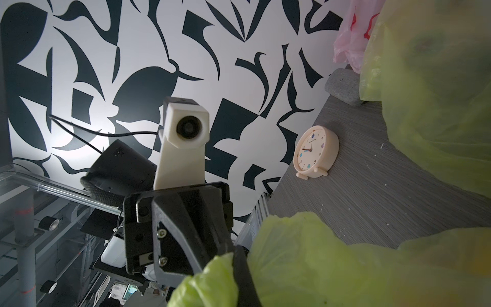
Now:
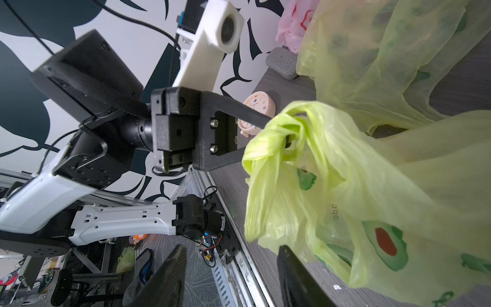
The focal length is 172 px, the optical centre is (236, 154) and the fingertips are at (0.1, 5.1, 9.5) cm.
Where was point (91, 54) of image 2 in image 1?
[105, 164]
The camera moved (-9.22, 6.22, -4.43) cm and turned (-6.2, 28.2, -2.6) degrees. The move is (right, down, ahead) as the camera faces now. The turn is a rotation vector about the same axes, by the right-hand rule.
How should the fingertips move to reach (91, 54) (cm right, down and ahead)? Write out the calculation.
In image 1: (105, 164)
Lens distortion: small
With the camera's turn undone = (105, 164) rotated by (6.2, -28.2, 2.6) degrees = (-142, 131)
Disparity in x = -142 - 91 = -233 px
Pixels from centre = -142 - 236 = -378 px
Depth = (focal length * move right - pixels from centre * move ahead) / disparity = (172 * (-9.22) - (-378) * (-4.43)) / (-233) = (-1585.84 - 1674.54) / (-233) = -3260.38 / (-233) = 14.0 cm
Right of the camera ≈ -11.8 cm
Down from the camera ≈ -7.6 cm
From the fingertips = (right, down, depth) - fingertips = (-11.8, -7.6, 14.0) - (0.1, 5.1, 9.5) = (-11.9, -12.7, 4.5) cm
If I closed now, would that point be between the fingertips? no
